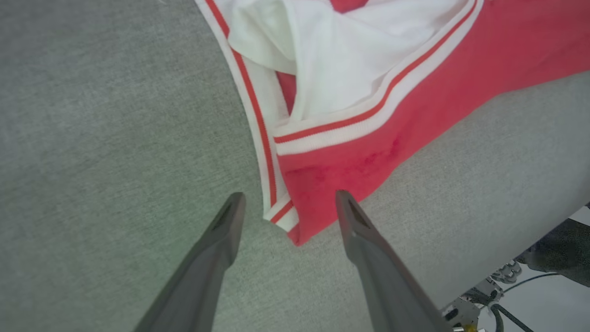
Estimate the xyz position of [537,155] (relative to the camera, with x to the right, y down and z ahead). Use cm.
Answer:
(21.9, 0.3, 19.0)

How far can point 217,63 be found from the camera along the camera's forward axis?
0.433 ft

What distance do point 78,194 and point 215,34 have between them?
121 millimetres

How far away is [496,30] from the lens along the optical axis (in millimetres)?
165

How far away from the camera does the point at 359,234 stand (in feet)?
0.248

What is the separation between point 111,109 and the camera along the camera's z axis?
0.123 m

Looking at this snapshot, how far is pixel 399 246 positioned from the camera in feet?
0.536

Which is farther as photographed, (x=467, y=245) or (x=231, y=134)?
(x=467, y=245)

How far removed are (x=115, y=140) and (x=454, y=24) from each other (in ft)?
0.762

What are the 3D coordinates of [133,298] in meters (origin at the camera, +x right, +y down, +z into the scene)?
(-0.098, 0.088, 0.129)

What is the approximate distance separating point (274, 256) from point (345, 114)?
0.101 m

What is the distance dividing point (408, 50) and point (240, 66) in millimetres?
110

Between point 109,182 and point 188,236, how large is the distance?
0.054m

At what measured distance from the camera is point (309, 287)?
15.0 cm

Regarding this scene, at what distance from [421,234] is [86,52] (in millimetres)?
247

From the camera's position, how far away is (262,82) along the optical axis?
0.136m

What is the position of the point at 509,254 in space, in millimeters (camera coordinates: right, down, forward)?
(204, 96, 200)

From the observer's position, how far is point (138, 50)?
0.409ft

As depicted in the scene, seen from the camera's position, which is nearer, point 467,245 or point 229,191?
point 229,191

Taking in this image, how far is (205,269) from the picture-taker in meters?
0.066
